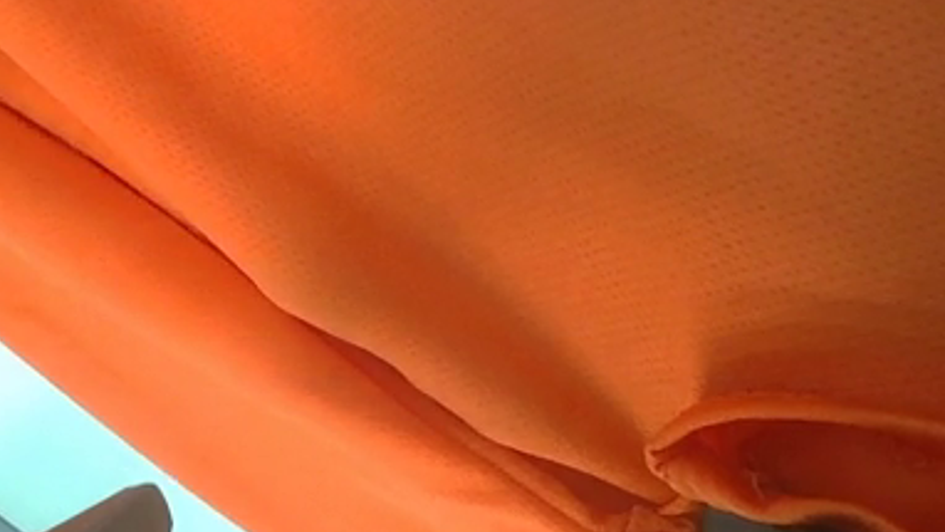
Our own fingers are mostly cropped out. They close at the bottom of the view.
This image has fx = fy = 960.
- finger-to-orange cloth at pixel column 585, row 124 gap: 2.3 in
